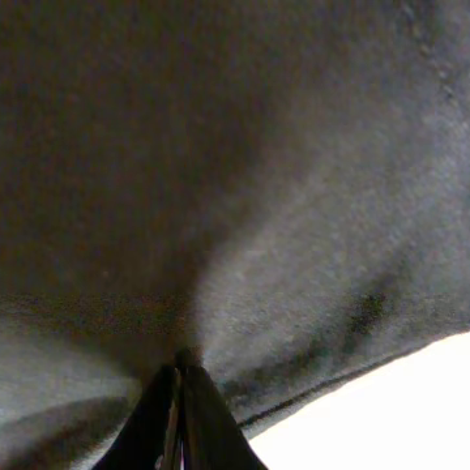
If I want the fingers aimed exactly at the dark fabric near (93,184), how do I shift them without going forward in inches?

left by 0.5 inches and up by 2.0 inches

